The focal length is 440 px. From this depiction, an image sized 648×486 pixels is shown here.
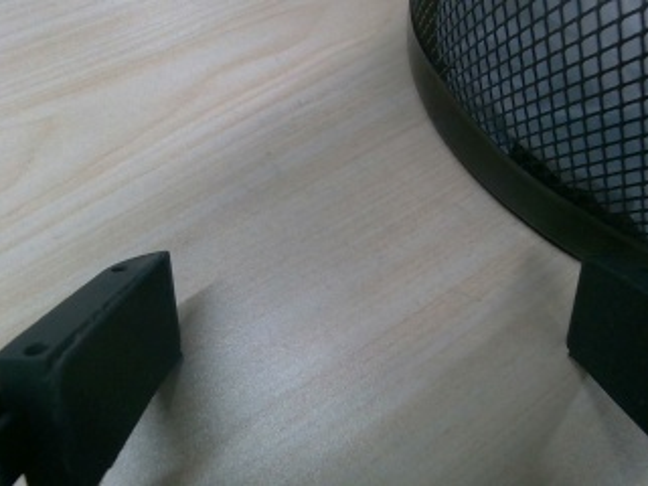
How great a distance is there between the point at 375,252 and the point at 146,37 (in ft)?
0.376

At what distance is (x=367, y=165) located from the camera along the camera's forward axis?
12.9cm

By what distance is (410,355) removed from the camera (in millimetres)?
103

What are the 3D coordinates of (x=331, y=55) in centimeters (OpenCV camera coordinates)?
(0.2, -6.4, 15.1)

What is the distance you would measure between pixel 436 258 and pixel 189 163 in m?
0.076

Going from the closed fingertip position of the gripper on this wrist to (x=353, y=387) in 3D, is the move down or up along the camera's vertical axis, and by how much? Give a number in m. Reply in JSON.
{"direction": "down", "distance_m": 0.025}

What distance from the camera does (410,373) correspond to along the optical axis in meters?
0.101

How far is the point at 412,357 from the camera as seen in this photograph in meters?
0.103

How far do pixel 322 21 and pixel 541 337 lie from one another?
128 mm

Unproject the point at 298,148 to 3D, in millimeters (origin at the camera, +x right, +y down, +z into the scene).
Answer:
(-8, -28, 132)

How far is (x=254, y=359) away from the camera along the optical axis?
103mm

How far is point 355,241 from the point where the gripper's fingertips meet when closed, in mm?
9

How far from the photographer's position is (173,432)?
3.77 inches

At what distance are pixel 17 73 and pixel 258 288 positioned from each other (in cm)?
11.6

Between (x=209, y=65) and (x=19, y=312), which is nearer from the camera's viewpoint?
(x=19, y=312)

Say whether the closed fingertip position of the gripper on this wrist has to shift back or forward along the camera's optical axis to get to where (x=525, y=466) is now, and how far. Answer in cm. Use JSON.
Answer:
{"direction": "back", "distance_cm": 2.2}

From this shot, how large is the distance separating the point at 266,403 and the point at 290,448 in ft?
0.035

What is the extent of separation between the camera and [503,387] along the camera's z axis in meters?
0.099

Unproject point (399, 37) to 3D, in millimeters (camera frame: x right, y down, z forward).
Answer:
(27, -73, 155)

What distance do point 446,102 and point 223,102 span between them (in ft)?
0.227

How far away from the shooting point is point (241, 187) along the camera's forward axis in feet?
0.412

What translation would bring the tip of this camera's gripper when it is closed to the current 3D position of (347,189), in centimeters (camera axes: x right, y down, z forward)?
(-0.5, -2.3, 1.2)

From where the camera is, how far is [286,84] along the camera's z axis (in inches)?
5.68

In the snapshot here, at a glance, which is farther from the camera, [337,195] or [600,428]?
[337,195]

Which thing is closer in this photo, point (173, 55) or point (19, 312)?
point (19, 312)
